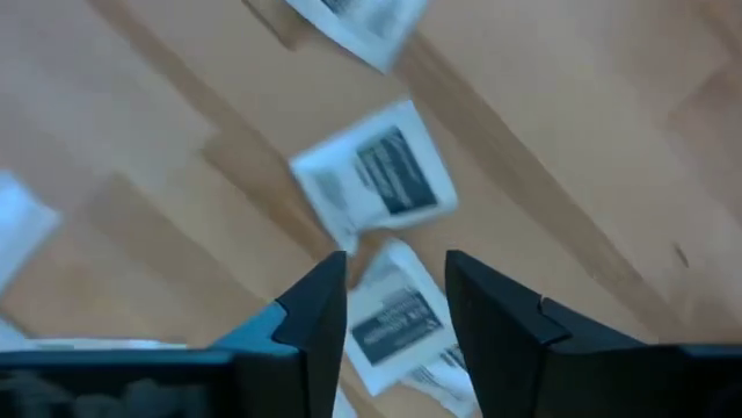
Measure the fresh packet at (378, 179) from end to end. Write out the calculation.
True span: about 5.7 cm
Endpoints: (315, 211), (436, 150)
Span in pixels = sqrt((436 - 315)^2 + (211 - 150)^2) = 136 px
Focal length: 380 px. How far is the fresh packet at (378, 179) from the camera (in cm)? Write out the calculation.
Depth = focal length * true span / span in pixels = 380 * 5.7 / 136 = 15.9 cm
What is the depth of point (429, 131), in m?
0.157
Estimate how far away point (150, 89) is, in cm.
15.6
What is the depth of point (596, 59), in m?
0.152
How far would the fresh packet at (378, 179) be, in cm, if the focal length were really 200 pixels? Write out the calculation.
Depth = focal length * true span / span in pixels = 200 * 5.7 / 136 = 8.4 cm
